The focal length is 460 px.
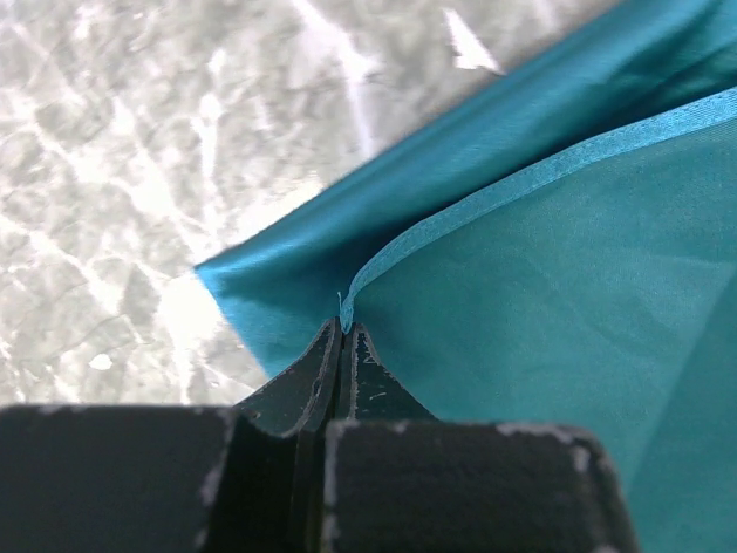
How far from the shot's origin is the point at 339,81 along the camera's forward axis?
6.15 inches

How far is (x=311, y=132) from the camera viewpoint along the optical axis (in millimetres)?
159

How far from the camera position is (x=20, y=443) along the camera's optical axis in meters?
0.032

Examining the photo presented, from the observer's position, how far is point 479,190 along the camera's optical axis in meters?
0.157

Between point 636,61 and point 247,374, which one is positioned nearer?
point 636,61

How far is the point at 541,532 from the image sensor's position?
2.9 cm

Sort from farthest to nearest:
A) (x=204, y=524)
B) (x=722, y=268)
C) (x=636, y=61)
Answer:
(x=722, y=268), (x=636, y=61), (x=204, y=524)

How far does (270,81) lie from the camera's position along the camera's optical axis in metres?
0.155

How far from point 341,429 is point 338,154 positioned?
0.139m

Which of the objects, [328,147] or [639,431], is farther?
[639,431]

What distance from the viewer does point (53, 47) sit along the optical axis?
15.1cm

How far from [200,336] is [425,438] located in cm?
15.7

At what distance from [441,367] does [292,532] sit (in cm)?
12.0

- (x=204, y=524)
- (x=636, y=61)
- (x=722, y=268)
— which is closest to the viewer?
(x=204, y=524)

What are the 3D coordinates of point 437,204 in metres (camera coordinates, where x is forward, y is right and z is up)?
(0.160, 0.024, 0.025)

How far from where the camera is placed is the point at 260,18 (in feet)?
0.496

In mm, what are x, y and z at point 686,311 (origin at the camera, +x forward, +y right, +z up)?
(174, 121, -13)

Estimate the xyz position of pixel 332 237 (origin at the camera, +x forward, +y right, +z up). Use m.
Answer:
(0.160, -0.013, 0.014)

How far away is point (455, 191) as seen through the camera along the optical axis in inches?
6.24

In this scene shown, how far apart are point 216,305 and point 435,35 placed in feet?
0.402

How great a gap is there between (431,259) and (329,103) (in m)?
0.065

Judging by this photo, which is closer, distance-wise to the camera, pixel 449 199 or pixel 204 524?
pixel 204 524

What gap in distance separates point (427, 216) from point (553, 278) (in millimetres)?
53
